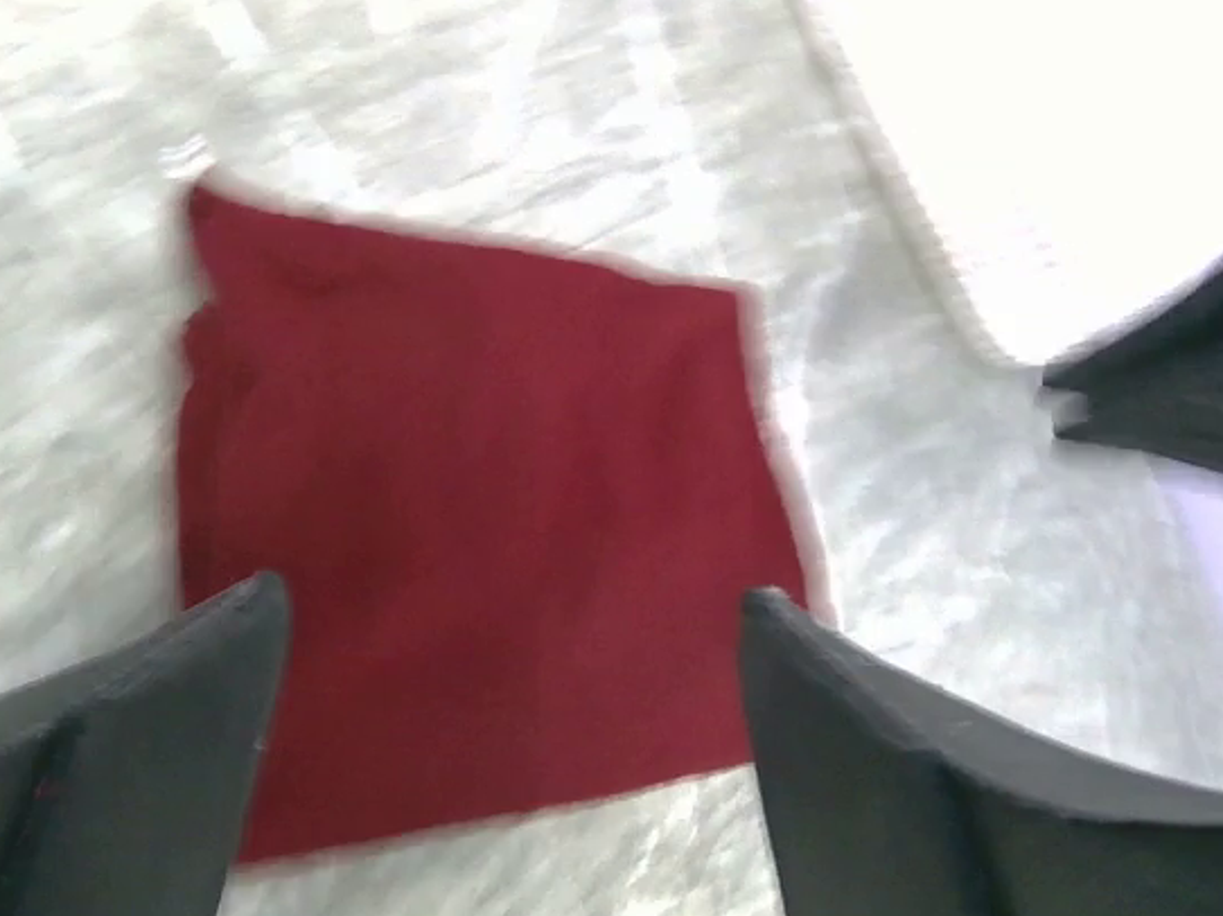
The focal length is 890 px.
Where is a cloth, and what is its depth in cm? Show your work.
Location: (488, 454)
Edge pixels: (427, 237), (534, 809)
Size in the image = √((534 - 427)² + (809 - 237)²) = 582 px
Physical size ≈ 21.4 cm
Depth = focal length × physical size / size in the image = 890 × 21.4 / 582 = 32.7 cm
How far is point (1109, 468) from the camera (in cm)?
62.2
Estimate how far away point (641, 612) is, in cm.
35.0
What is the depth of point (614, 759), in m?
0.329
